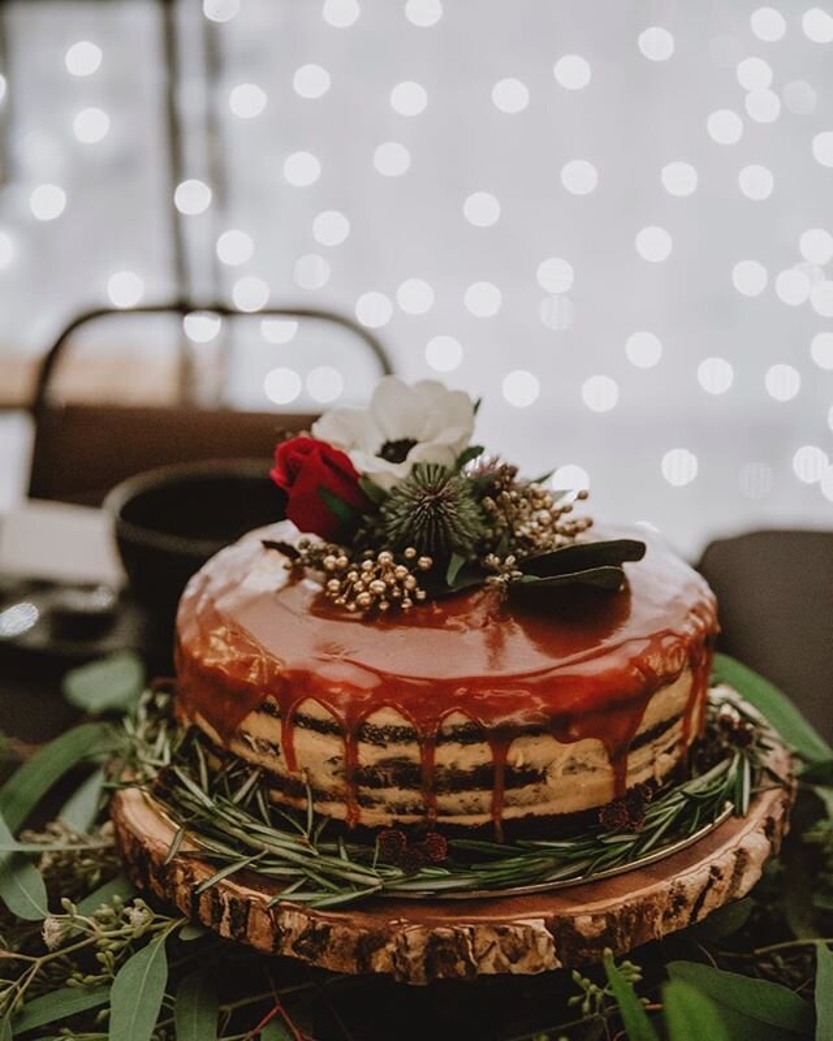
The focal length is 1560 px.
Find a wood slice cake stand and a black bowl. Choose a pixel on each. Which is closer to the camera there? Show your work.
Wood slice cake stand: at (465, 920), depth ≈ 60.1 cm
Black bowl: at (186, 522), depth ≈ 93.8 cm
Compare the depths: 60.1 < 93.8
Answer: wood slice cake stand
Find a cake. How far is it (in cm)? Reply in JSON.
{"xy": [443, 639], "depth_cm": 64.7}
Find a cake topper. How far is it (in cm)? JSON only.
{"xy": [428, 509], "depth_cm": 67.5}
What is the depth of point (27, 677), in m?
0.88
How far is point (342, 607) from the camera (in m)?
0.67
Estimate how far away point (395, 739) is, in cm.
62.8
